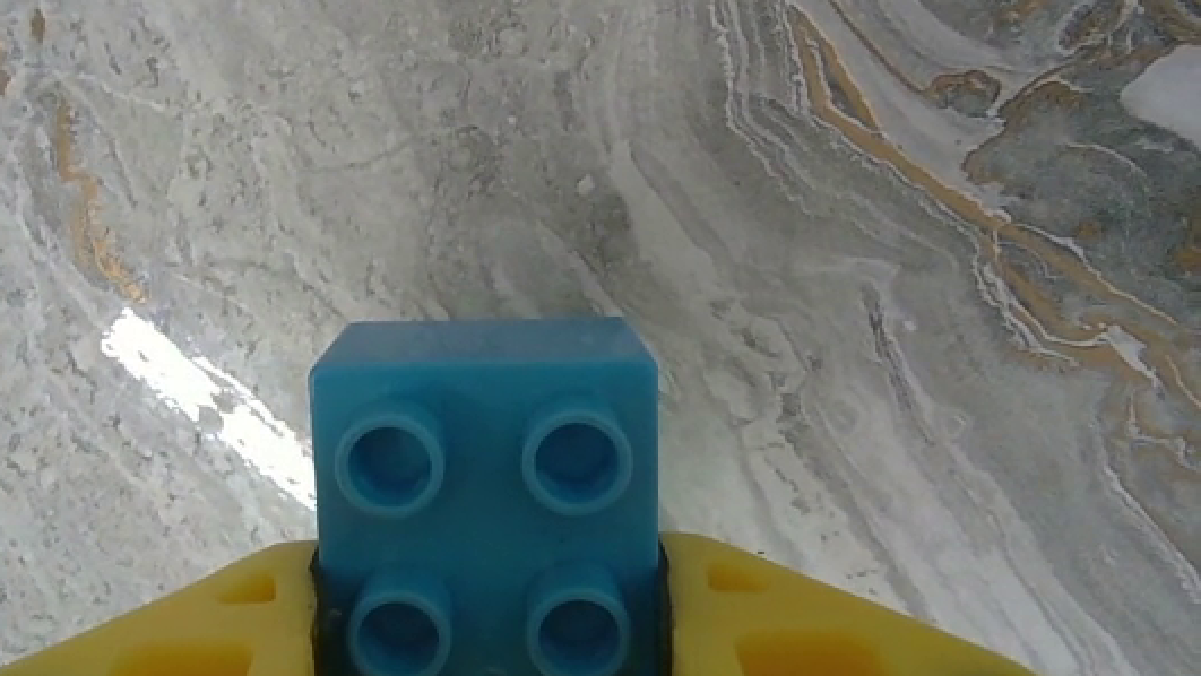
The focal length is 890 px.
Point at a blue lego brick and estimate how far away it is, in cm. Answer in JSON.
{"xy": [494, 625], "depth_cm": 8.2}
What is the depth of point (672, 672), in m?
0.06
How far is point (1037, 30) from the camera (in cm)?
12.6
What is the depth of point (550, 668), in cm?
7.8
